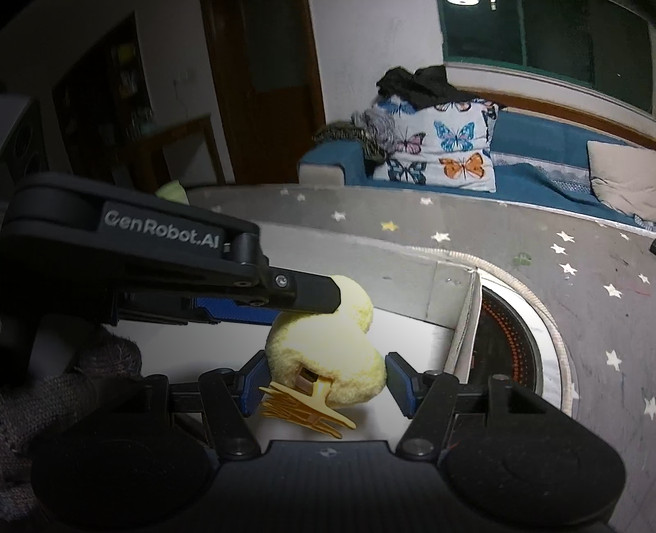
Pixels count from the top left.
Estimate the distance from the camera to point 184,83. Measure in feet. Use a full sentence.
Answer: From the lens, point 184,83 is about 6.2 ft away.
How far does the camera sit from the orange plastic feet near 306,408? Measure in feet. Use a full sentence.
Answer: Looking through the camera, the orange plastic feet near 306,408 is about 0.4 ft away.
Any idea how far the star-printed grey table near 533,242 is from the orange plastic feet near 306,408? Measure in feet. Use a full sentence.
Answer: The direct distance between the star-printed grey table near 533,242 and the orange plastic feet near 306,408 works out to 1.3 ft.
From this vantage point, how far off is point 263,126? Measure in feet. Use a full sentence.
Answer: Point 263,126 has a depth from the camera of 7.1 ft.
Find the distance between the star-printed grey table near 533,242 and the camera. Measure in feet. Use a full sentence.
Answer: The star-printed grey table near 533,242 sits 1.1 ft from the camera.
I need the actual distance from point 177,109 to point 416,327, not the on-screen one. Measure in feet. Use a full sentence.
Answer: Point 416,327 lies at a distance from point 177,109 of about 9.0 ft.
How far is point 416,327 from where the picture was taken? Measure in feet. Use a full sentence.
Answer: In camera coordinates, point 416,327 has a depth of 0.9 ft.
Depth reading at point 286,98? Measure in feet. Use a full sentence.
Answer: The z-distance from the camera to point 286,98 is 6.5 ft.
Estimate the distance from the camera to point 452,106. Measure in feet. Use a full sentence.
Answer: The depth of point 452,106 is 4.0 ft.
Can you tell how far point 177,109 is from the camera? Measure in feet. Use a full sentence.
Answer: From the viewpoint of this photo, point 177,109 is 6.8 ft away.
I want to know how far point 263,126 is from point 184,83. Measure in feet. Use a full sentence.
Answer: In the real scene, point 263,126 and point 184,83 are separated by 2.7 ft, point to point.
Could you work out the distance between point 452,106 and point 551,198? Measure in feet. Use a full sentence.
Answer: distance from point 452,106 to point 551,198 is roughly 2.2 ft
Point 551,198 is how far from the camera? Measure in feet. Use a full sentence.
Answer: The image puts point 551,198 at a depth of 3.8 ft.
